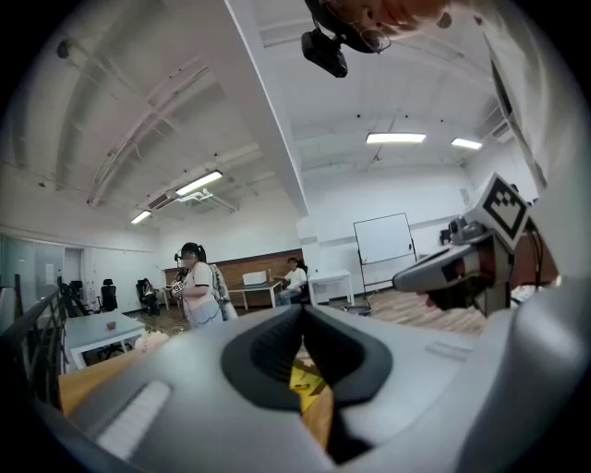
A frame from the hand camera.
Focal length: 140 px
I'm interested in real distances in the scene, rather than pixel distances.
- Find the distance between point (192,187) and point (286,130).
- ~2.13 metres
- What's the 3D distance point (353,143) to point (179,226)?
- ~5.61 metres
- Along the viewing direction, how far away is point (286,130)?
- ~1.48 metres
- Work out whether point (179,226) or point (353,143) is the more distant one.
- point (179,226)
